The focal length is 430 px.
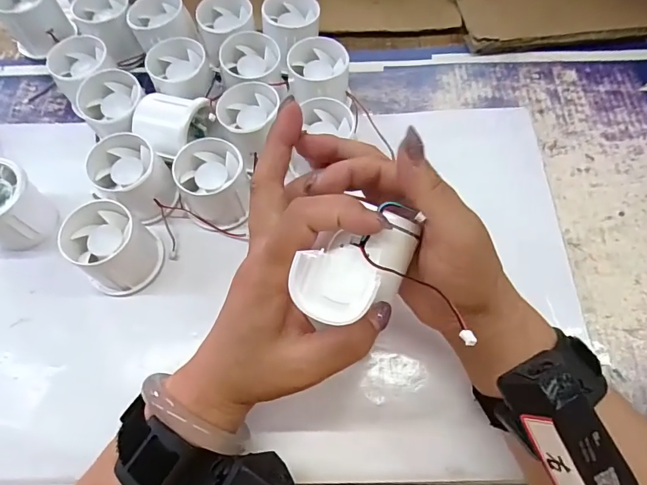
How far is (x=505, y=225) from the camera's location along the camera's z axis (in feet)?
1.152

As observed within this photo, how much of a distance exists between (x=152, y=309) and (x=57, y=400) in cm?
8.7

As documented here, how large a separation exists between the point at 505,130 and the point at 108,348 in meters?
0.369

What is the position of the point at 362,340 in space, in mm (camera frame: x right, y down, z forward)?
(19, 47, 207)

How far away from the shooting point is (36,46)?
0.421 metres

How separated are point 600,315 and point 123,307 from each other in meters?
0.351

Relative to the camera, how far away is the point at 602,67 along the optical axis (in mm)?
404

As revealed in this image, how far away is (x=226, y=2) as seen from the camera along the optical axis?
397 millimetres

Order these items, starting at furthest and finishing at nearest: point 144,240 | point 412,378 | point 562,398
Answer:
point 144,240
point 412,378
point 562,398

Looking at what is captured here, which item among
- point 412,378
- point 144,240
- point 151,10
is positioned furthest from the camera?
point 151,10

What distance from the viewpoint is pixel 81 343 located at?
1.045ft

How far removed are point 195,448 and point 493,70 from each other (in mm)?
396

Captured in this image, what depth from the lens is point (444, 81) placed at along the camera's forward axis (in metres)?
0.404

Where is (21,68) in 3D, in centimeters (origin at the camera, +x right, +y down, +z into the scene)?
(-30.3, -17.5, 43.3)

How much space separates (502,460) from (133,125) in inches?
13.90

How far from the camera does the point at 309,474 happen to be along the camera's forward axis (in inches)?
11.06

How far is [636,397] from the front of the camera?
0.944ft

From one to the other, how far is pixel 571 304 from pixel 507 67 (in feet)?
0.752

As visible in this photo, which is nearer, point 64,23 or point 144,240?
point 144,240

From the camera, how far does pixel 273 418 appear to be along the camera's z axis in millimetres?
289

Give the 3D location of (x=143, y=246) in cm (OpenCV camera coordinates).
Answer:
(-13.8, 0.3, 33.1)

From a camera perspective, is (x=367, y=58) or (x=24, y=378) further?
(x=367, y=58)

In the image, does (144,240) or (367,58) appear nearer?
(144,240)
